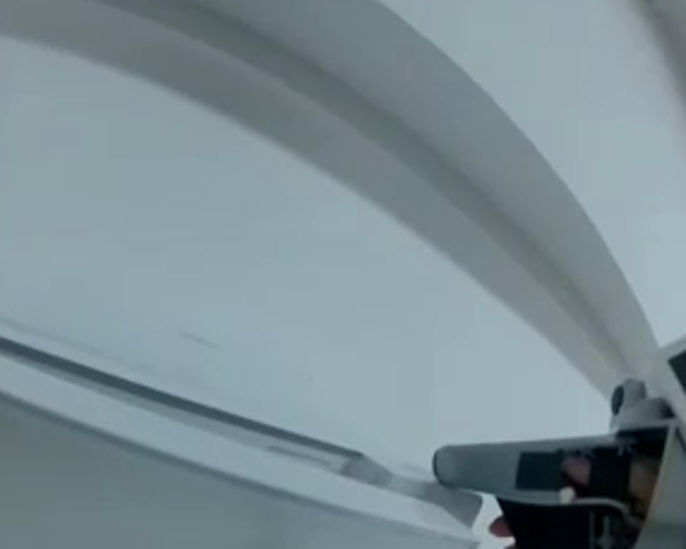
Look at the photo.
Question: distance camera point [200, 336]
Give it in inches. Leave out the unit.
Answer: 16.6

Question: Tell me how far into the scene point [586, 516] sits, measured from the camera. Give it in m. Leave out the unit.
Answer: 0.148

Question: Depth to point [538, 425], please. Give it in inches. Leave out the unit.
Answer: 31.9

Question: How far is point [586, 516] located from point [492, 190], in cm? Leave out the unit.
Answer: 62.4

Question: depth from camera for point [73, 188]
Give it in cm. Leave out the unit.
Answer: 36.6

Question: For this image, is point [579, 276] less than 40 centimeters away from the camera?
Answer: No

